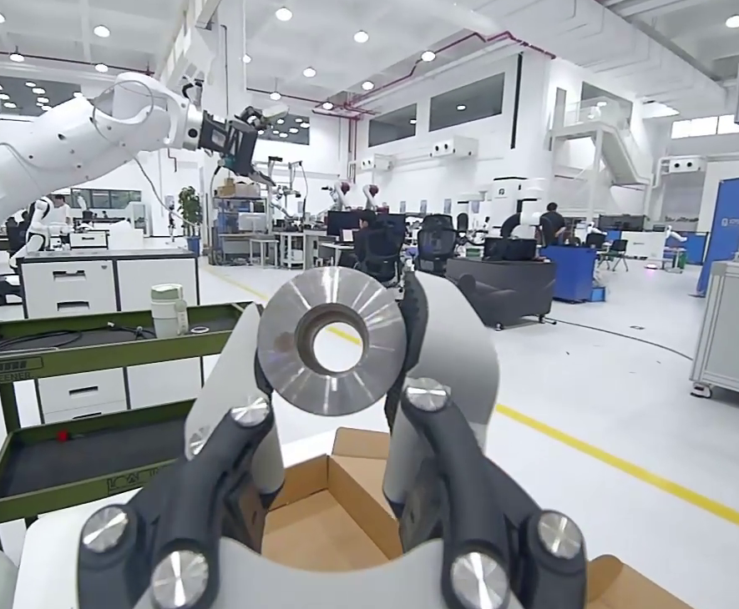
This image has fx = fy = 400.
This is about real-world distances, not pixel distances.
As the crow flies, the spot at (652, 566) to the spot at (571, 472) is 0.50 meters.
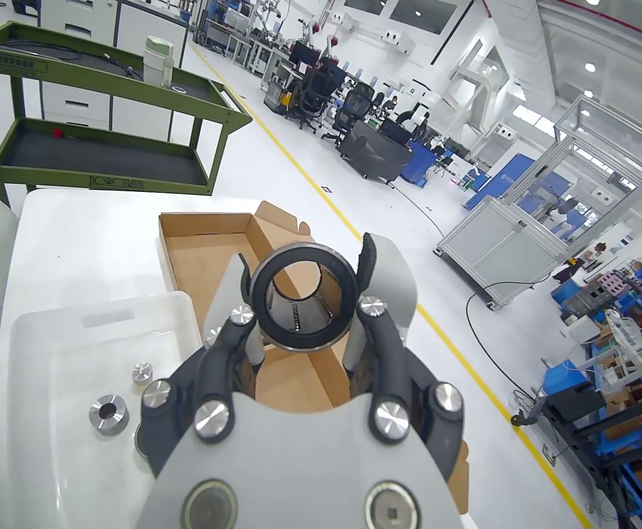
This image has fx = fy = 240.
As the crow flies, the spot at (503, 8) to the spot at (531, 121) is 3.15 meters.
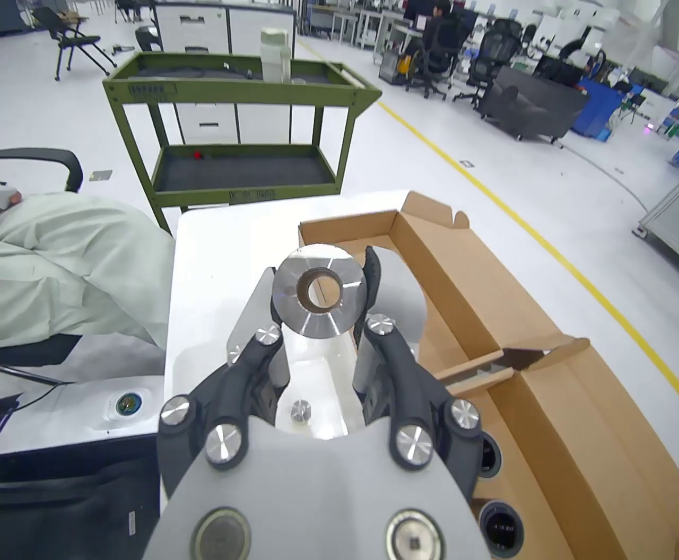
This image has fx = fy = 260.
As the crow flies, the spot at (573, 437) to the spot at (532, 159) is 3.35 meters.
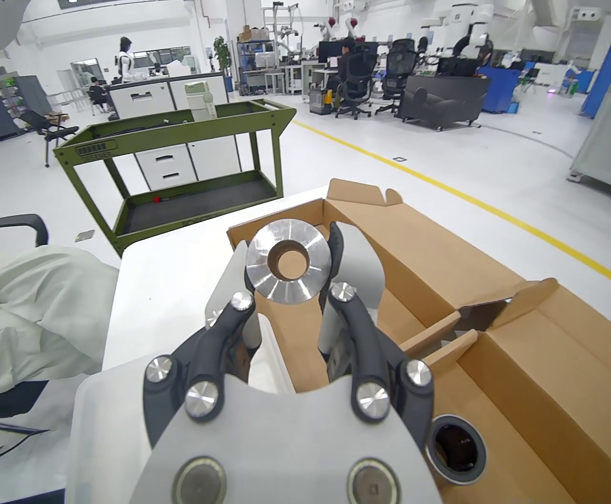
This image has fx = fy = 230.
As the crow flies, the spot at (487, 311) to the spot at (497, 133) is 4.11 meters.
